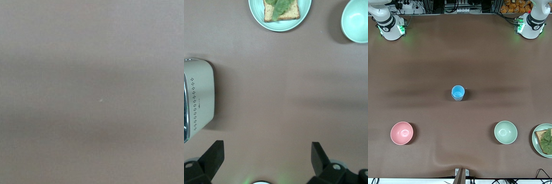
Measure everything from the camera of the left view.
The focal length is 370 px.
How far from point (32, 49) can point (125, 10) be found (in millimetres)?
151

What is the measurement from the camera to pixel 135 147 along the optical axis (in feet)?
1.85

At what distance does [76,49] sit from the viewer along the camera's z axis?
560 mm

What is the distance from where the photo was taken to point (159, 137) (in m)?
0.55

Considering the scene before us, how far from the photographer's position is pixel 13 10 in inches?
22.50

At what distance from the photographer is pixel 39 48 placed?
1.876 ft

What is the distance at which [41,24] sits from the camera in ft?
1.85

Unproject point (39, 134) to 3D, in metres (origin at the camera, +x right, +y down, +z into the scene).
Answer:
(-0.078, 0.066, 0.593)

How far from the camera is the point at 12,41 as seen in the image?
57.9cm

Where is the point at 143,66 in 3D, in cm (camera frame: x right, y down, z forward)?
(7.7, -3.7, 54.2)

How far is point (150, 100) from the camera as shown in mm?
547

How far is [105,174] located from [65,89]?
0.15 meters

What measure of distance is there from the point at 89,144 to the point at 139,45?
0.17m

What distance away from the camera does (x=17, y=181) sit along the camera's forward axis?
2.015 feet

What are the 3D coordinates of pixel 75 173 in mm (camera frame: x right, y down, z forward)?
(-24, 129, 591)
